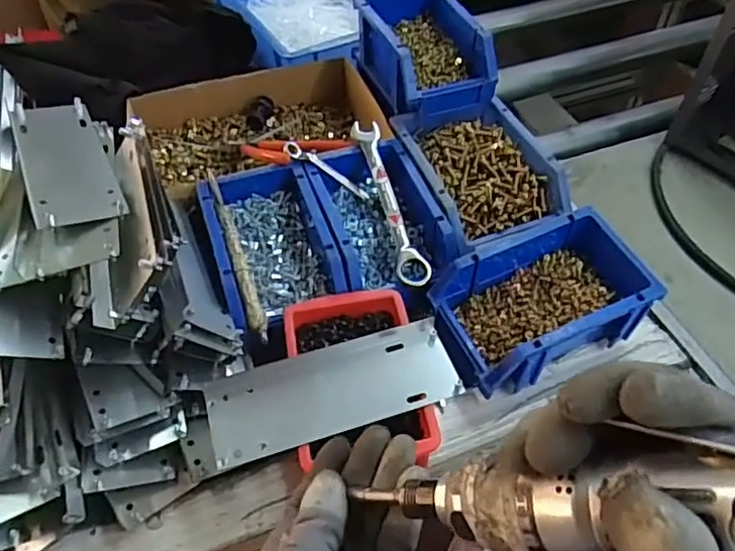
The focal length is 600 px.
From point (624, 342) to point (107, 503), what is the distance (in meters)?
0.432

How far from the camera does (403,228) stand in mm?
558

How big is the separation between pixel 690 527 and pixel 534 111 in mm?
1092

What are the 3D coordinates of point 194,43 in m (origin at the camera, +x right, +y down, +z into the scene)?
(-0.216, -0.289, 0.753)

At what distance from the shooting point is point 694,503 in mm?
194

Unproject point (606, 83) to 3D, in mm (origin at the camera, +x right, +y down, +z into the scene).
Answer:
(569, -458, 1438)

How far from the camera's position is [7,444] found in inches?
15.77

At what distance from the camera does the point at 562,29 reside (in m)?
1.953

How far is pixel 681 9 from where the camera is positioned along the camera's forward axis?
1.207 metres

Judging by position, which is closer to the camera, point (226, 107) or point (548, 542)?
point (548, 542)

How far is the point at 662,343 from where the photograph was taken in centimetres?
52.6

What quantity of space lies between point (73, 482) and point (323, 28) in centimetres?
62.5

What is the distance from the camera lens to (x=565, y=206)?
0.562 meters

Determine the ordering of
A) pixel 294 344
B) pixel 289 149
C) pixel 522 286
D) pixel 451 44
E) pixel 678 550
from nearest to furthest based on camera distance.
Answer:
pixel 678 550 → pixel 294 344 → pixel 522 286 → pixel 289 149 → pixel 451 44

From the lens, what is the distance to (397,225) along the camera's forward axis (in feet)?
1.827

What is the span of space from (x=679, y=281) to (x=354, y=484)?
44.2cm

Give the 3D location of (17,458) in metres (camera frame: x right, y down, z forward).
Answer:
(-0.236, 0.123, 0.406)

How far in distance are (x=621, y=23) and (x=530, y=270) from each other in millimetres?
1753

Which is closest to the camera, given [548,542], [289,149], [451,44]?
[548,542]

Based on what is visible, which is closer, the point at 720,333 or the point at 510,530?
the point at 510,530

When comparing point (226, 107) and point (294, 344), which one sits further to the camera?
point (226, 107)

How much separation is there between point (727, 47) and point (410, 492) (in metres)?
0.604

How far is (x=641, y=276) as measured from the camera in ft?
1.601
